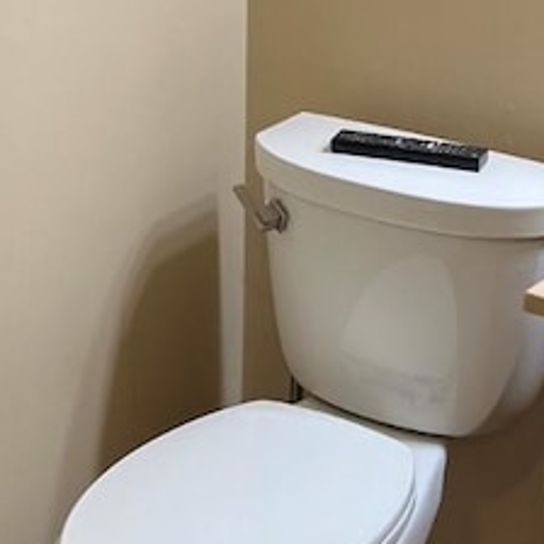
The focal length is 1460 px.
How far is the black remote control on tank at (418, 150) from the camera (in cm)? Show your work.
Endpoints: (330, 140), (486, 160)
Physical size ≈ 20.5 cm
Apparent size = √((486 - 330)² + (160 - 140)²) = 157 px
Depth = focal length × physical size / apparent size = 1460 × 20.5 / 157 = 190.6 cm
